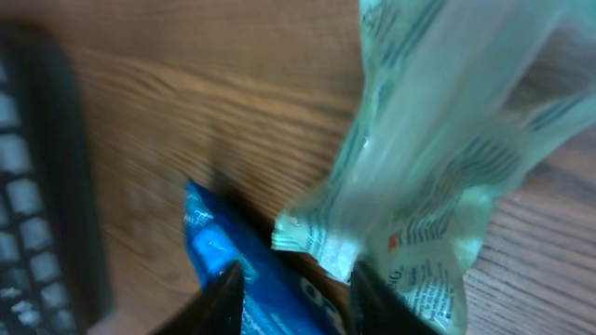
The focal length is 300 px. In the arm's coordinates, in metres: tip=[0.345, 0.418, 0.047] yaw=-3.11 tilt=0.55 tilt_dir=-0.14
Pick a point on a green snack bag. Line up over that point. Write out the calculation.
Green snack bag: pixel (479, 99)
Spot straight below the gripper: (319, 249)
Error right in the image ≈ 0.040 m
Error up in the image ≈ 0.054 m
Image right, in the arm's axes = (cos(yaw), sin(yaw)) = (cos(-3.11), sin(-3.11)) = (-1.000, -0.032)
Image up, in the arm's axes = (-sin(yaw), cos(yaw)) = (0.032, -1.000)
Move = error right · image right + error up · image up = 0.040 · (-1.000, -0.032) + 0.054 · (0.032, -1.000) = (-0.038, -0.055) m
Goal = tip + move = (0.345, 0.418) + (-0.038, -0.055) = (0.307, 0.363) m
Distance to move = √((-0.038)² + (-0.055)²) = 0.067 m
Already lined up (within 0.02 m)? 0.067 ≥ 0.02, so no
